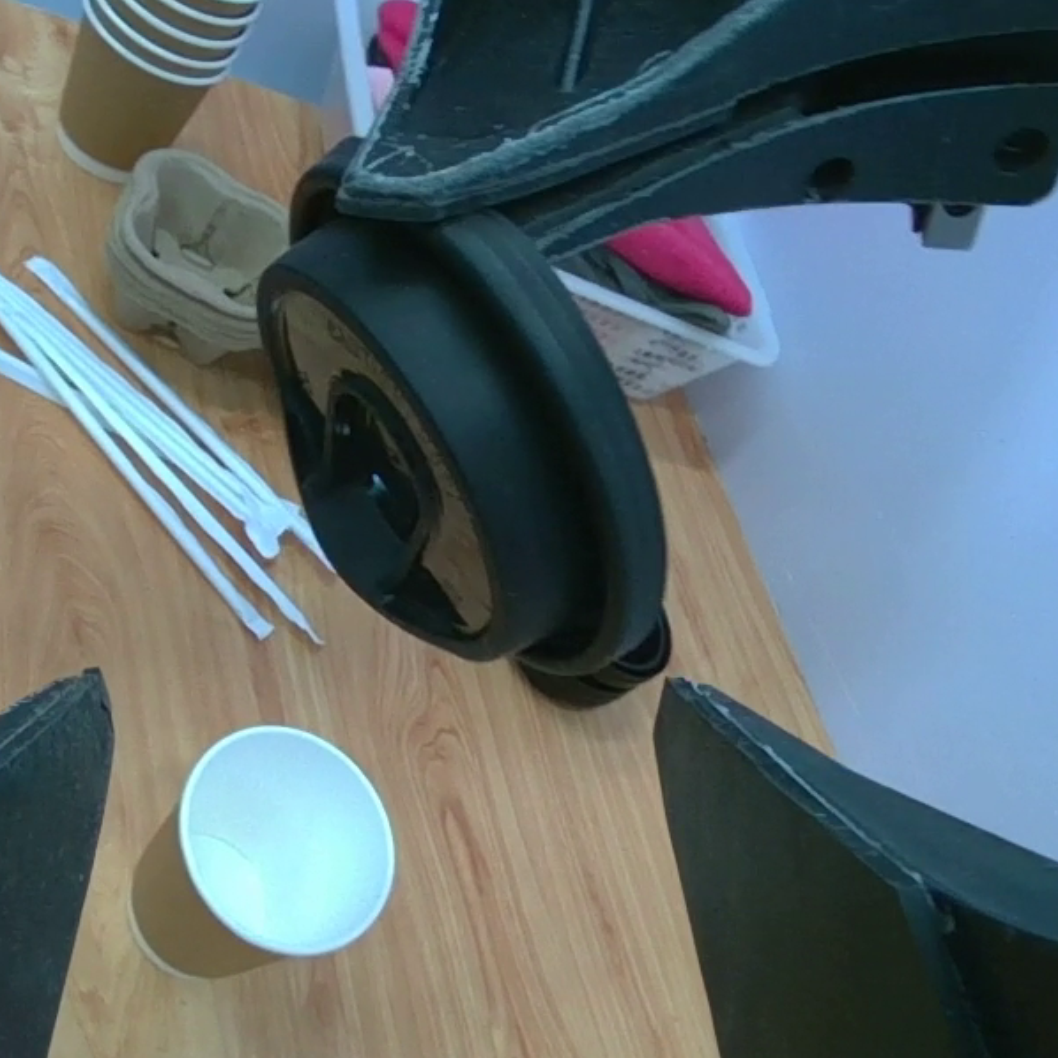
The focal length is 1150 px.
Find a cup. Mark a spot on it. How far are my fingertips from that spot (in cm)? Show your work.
Where the fingertips would meet: at (382, 711), depth ≈ 14.9 cm
Cup: at (130, 103), depth ≈ 64.4 cm
Forward = object depth - fingertip depth = 64.4 - 14.9 = 49.5 cm
Right of the fingertips ≈ -14.5 cm
Down from the fingertips ≈ -28.7 cm
Distance = √(forward² + right² + down²) = √(49.5² + (-14.5)² + (-28.7)²) = 59.0 cm
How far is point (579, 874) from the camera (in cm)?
61.3
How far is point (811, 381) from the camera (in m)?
0.833
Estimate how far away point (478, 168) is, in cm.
14.8
